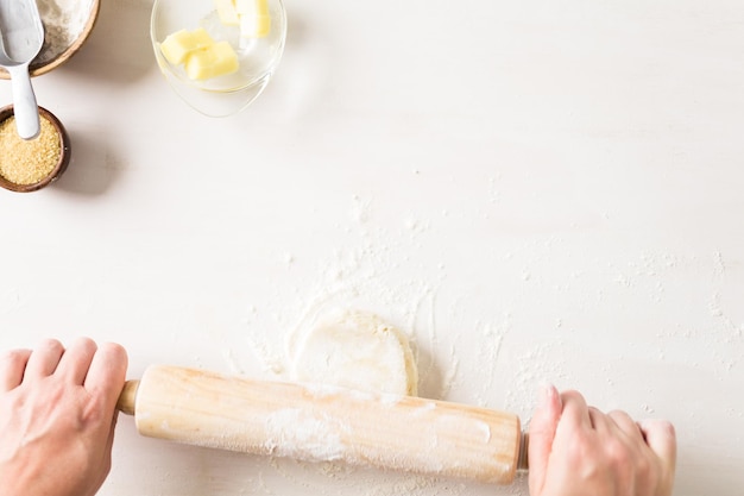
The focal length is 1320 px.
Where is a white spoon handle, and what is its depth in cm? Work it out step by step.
Location: (24, 102)
Edges: (18, 66), (30, 138)
Apparent span = sqrt((30 - 18)^2 + (138 - 66)^2) = 73 px
Real span: about 5.2 cm
Depth = focal length * real span / apparent span = 1320 * 5.2 / 73 = 94.0 cm
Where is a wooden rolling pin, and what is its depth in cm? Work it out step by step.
Location: (325, 422)
Edges: (121, 397), (524, 451)
Apparent span = sqrt((524 - 121)^2 + (451 - 397)^2) = 407 px
Real span: about 27.9 cm
Depth = focal length * real span / apparent span = 1320 * 27.9 / 407 = 90.5 cm
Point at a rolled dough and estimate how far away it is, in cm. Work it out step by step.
Location: (357, 355)
Edges: (298, 344), (415, 365)
Apparent span = sqrt((415 - 298)^2 + (365 - 344)^2) = 119 px
Real span: about 8.6 cm
Depth = focal length * real span / apparent span = 1320 * 8.6 / 119 = 95.4 cm
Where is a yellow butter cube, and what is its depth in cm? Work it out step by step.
Location: (184, 44)
Edges: (163, 54), (208, 35)
Apparent span = sqrt((208 - 163)^2 + (54 - 35)^2) = 49 px
Real span: about 3.5 cm
Depth = focal length * real span / apparent span = 1320 * 3.5 / 49 = 94.3 cm
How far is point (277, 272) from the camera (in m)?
0.989
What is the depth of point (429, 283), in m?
0.986
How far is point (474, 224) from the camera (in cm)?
98.7
